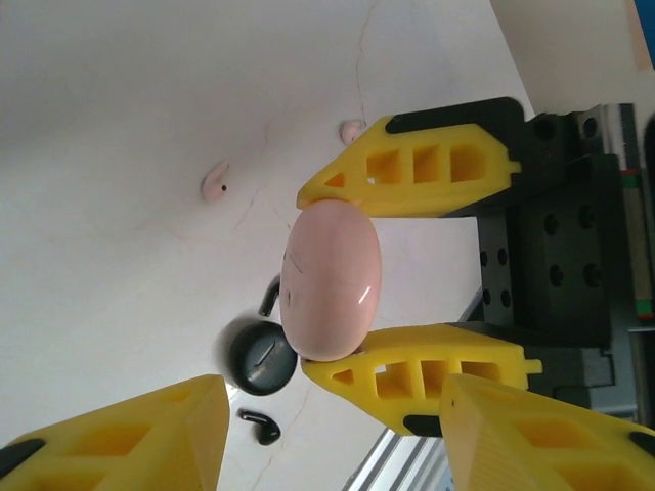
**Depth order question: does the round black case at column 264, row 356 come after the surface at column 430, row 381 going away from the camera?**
Yes

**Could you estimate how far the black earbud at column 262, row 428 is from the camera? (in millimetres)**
281 mm

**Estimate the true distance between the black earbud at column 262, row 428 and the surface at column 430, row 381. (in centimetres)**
20.1 cm

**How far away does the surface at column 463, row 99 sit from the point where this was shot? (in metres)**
0.467 m

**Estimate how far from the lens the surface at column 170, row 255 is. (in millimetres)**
254 mm

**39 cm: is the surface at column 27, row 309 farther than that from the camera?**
No

